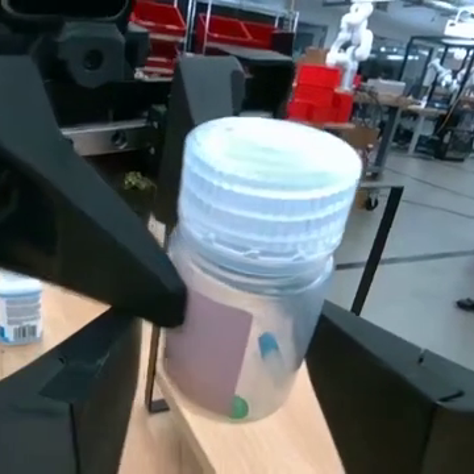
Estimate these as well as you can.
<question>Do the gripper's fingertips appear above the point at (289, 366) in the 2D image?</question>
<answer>yes</answer>
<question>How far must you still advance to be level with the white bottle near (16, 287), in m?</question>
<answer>0.223</answer>
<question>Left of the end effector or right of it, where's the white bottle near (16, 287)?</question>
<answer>left</answer>
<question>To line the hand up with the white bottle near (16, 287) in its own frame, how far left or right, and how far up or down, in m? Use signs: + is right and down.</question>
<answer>[-0.147, 0.107]</answer>
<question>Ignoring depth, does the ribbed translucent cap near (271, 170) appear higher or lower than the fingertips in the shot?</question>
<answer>higher</answer>
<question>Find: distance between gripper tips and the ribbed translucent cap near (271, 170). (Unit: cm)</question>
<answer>4.8</answer>
